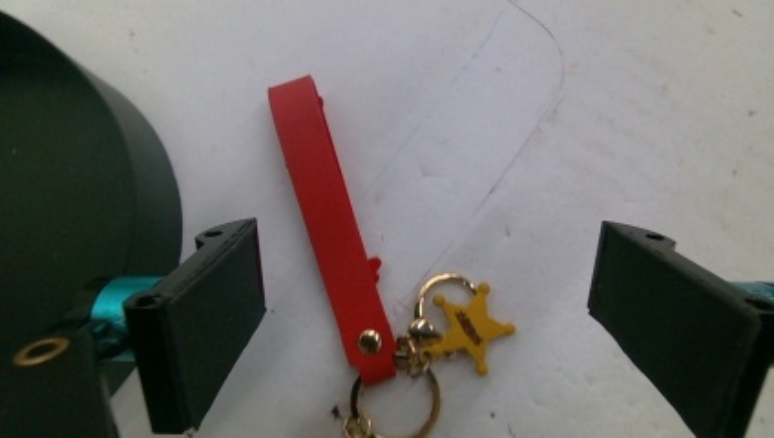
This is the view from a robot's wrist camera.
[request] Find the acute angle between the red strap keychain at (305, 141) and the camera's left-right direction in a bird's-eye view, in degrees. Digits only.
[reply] 71
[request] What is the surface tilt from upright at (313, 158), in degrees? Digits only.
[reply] 83
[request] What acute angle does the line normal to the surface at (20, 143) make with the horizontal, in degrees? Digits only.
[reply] 89
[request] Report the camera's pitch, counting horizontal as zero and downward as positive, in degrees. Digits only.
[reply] 79
